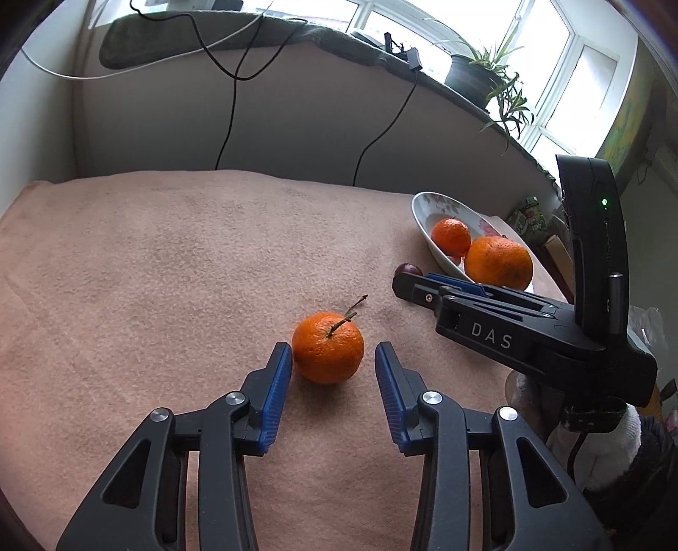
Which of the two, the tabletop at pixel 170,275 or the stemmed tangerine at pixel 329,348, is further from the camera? tabletop
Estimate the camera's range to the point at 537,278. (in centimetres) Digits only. 35.3
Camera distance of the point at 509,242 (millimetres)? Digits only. 195
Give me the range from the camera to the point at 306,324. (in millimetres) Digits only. 126
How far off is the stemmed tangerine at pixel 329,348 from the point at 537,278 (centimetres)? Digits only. 42.8
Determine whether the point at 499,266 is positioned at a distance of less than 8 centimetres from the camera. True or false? False
